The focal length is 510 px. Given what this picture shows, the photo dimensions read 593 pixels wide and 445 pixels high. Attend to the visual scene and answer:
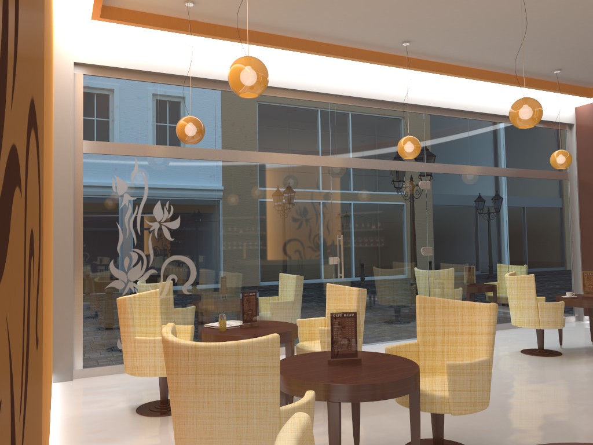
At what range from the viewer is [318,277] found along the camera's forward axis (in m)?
6.95

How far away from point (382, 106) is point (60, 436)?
19.0 feet

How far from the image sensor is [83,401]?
4.77 metres

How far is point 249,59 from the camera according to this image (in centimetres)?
362

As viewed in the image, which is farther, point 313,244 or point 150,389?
point 313,244

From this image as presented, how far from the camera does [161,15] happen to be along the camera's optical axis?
571cm

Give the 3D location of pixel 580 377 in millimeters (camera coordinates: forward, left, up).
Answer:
(5302, -2932, -1599)

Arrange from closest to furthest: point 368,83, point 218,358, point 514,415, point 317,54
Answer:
point 218,358
point 514,415
point 317,54
point 368,83

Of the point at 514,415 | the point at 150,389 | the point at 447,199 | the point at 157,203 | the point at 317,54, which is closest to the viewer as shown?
the point at 514,415

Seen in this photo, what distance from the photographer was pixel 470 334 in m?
3.63

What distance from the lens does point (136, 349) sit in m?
4.23

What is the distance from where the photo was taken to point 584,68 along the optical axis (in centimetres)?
774

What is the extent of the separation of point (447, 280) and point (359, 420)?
4.84m

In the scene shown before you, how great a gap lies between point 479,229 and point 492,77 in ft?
7.69

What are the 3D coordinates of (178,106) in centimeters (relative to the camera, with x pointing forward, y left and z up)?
(627, 144, 141)

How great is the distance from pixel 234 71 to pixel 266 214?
3.21 metres

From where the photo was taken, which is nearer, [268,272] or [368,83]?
[268,272]

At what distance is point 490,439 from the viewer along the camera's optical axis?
12.0 ft

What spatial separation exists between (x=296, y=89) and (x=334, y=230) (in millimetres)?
1970

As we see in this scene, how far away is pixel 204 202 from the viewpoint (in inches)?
250

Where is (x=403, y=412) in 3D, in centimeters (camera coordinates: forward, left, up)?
(428, -90, -159)

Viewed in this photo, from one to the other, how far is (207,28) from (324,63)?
5.77ft
